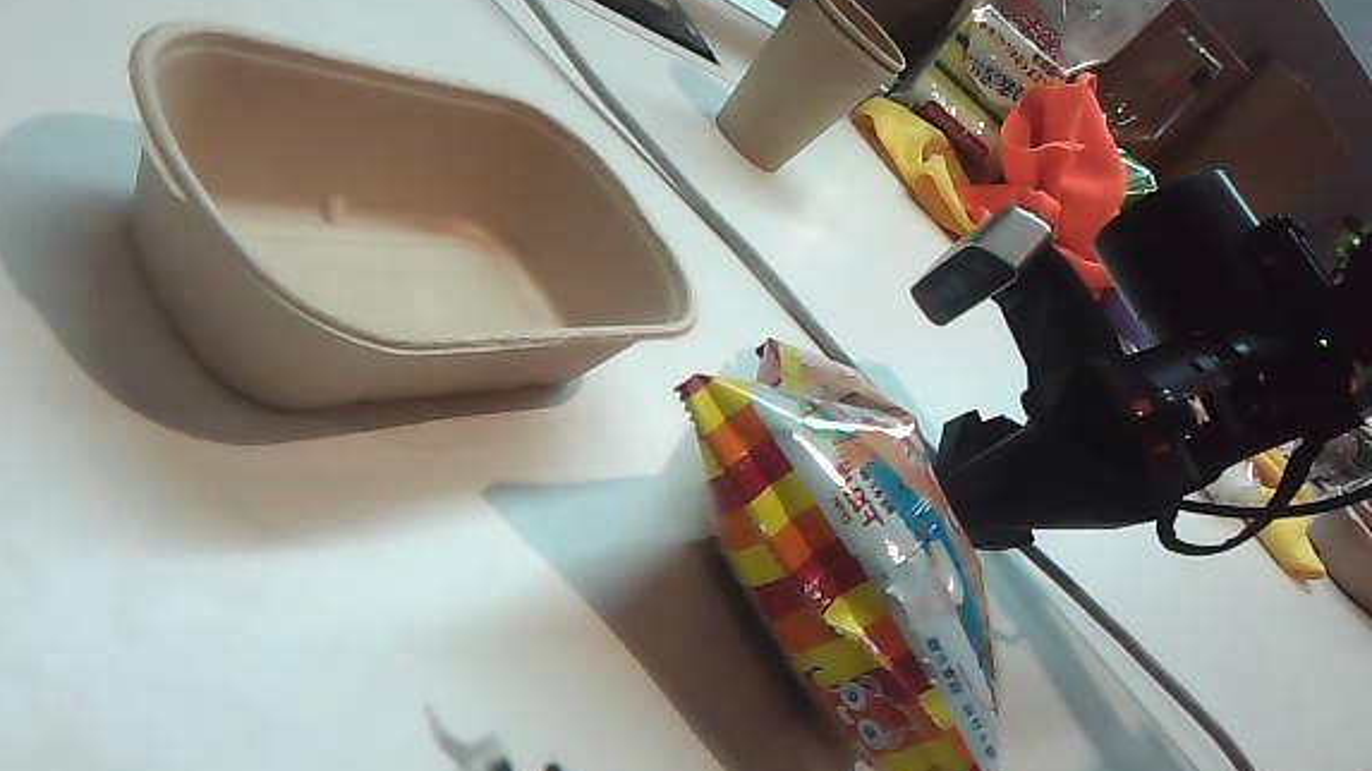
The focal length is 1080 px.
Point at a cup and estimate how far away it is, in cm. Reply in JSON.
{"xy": [803, 73], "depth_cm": 64.6}
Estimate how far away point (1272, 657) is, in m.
0.690
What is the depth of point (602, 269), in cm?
38.7
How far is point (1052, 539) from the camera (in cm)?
58.0
